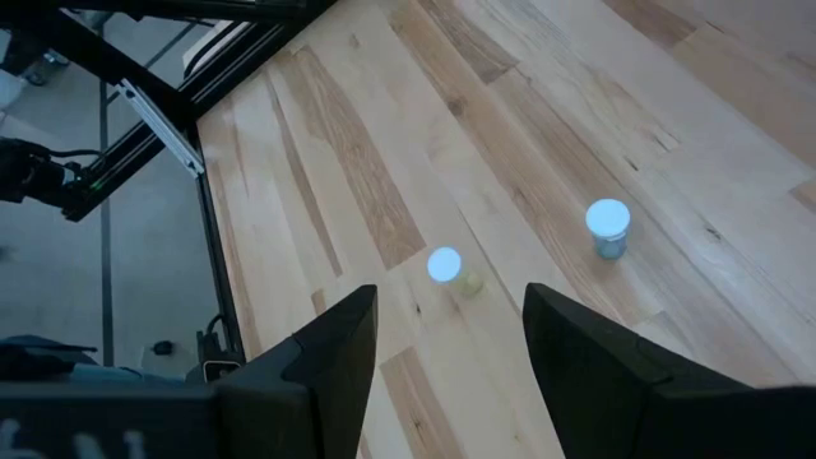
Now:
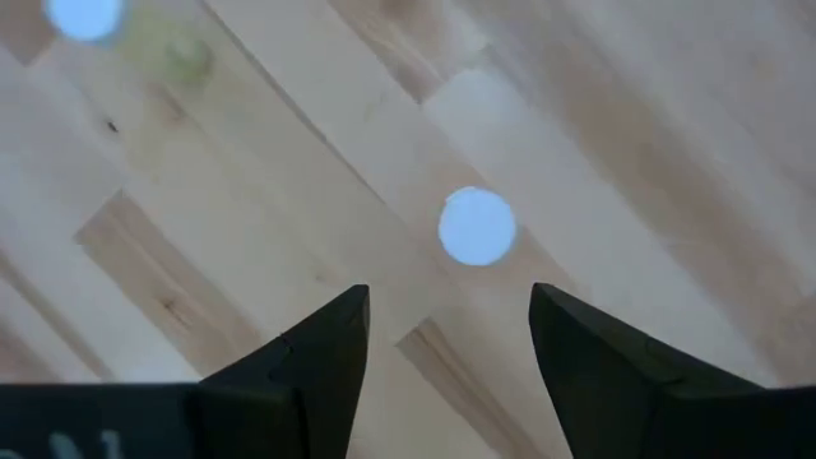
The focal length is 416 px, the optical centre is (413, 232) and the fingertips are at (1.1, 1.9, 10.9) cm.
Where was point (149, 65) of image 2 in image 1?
[450, 284]
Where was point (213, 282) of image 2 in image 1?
[448, 418]
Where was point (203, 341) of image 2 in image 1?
[430, 456]
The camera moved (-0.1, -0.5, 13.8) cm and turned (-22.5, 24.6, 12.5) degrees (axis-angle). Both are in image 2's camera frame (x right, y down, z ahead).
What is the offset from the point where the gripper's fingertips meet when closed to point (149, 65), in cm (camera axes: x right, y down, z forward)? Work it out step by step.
In image 1: (450, 284)
Lens distortion: small
With the camera's turn undone = (450, 284) rotated by (22.5, -24.6, -12.5) degrees = (255, 126)
Shift in x = 255 - 149 = 106 px
Pixels from centre = 255 - 413 = -158 px
Depth = (focal length * move right - pixels from centre * move ahead) / shift = (416 * (-0.1) - (-158) * 13.8) / 106 = (-41.6 - (-2180.4)) / 106 = 2138.8 / 106 = 20.2 cm
Right of the camera ~ -13.0 cm
Down from the camera ~ -8.2 cm
Offset = (right, down, depth) - fingertips = (-13.0, -8.2, 20.2) - (1.1, 1.9, 10.9) = (-14.1, -10.1, 9.3) cm
Is that point where the fingertips would close? no
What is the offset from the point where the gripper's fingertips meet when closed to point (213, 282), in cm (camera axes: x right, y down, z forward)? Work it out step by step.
In image 1: (448, 418)
Lens distortion: small
With the camera's turn undone = (448, 418) rotated by (22.5, -24.6, -12.5) degrees = (289, 254)
Shift in x = 289 - 213 = 76 px
Pixels from centre = 289 - 413 = -124 px
Depth = (focal length * move right - pixels from centre * move ahead) / shift = (416 * (-0.1) - (-124) * 13.8) / 76 = (-41.6 - (-1711.2)) / 76 = 1669.6 / 76 = 22.0 cm
Right of the camera = (x - centre x) * depth / focal length = (213 - 413) * 22.0 / 416 = -10.6 cm
Down from the camera = (y - centre y) * depth / focal length = (282 - 232) * 22.0 / 416 = 2.6 cm
Offset = (right, down, depth) - fingertips = (-10.6, 2.6, 22.0) - (1.1, 1.9, 10.9) = (-11.7, 0.7, 11.1) cm
Is that point where the fingertips would close? no
